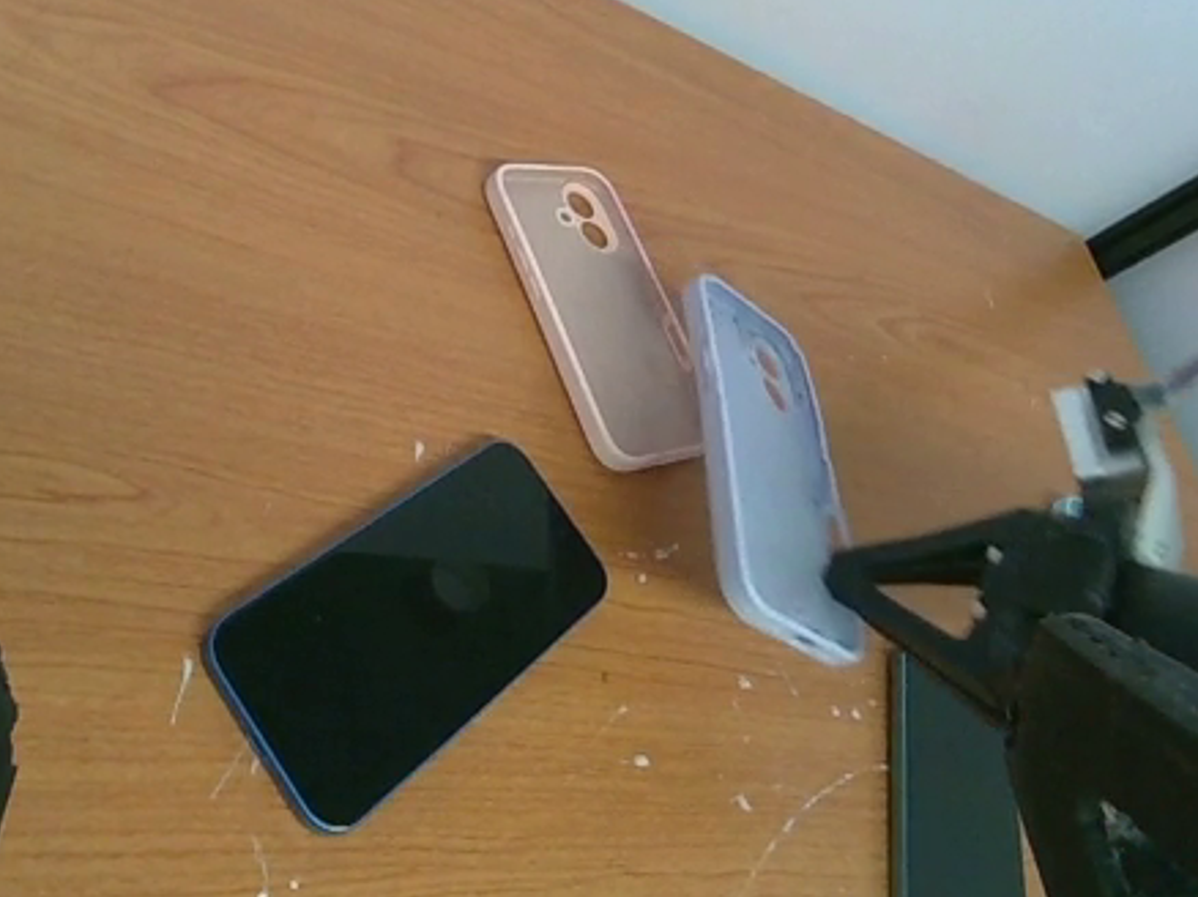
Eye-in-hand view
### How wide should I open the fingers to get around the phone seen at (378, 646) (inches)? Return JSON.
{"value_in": 2.7}

